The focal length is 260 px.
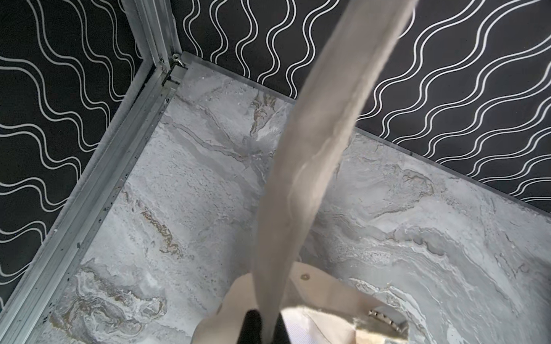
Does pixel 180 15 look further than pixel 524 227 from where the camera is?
No

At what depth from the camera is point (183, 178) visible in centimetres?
32.9

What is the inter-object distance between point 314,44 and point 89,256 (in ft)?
1.197

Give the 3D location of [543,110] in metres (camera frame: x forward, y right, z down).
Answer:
(0.313, 0.312, -0.066)

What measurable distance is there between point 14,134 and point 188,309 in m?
0.239

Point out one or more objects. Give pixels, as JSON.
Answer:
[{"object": "metal buckle", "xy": [387, 317]}]

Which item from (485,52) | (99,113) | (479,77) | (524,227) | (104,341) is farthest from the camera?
(524,227)

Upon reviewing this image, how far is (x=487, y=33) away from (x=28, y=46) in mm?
437

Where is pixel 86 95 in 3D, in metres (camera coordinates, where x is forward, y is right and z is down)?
(0.308, -0.233, -0.087)

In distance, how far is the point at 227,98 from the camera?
38.1 cm

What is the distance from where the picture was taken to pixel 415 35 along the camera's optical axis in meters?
0.294

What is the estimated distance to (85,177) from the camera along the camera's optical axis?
1.089 ft

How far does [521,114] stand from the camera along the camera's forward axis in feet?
1.069

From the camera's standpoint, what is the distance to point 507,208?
0.422 metres

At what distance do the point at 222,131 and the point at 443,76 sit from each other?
286 mm

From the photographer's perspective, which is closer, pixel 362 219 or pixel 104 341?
pixel 104 341

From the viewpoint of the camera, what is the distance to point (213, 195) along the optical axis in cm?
32.9

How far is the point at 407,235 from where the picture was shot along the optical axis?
1.212 feet
